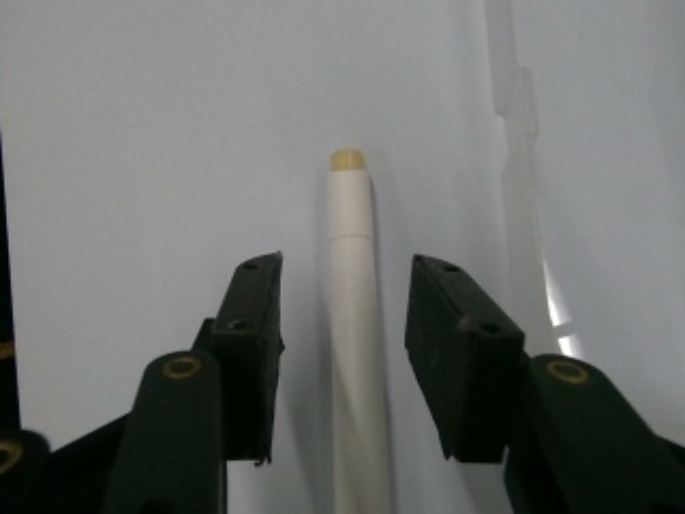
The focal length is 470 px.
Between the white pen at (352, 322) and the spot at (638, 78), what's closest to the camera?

white pen at (352, 322)

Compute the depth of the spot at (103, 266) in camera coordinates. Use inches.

5.3

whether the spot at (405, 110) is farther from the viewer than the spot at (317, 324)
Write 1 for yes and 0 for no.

1

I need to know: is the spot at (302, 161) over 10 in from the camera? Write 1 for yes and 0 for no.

0

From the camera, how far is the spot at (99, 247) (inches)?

5.4

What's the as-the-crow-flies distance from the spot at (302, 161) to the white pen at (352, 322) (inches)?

2.2

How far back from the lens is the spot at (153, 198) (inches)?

5.6

